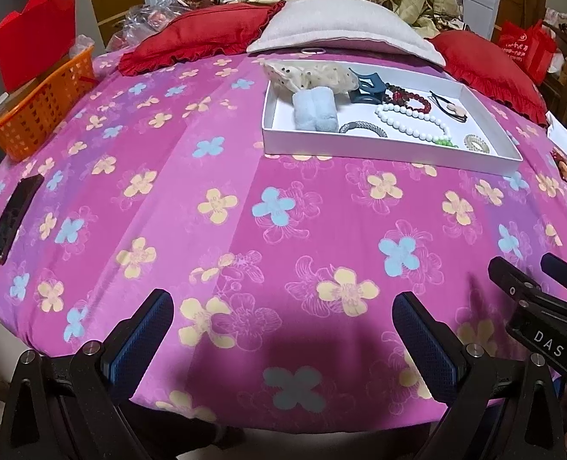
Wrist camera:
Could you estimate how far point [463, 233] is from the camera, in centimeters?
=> around 21.0 centimeters
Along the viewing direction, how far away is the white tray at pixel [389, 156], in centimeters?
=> around 25.9 centimeters
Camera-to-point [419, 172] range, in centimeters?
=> around 25.5 centimeters
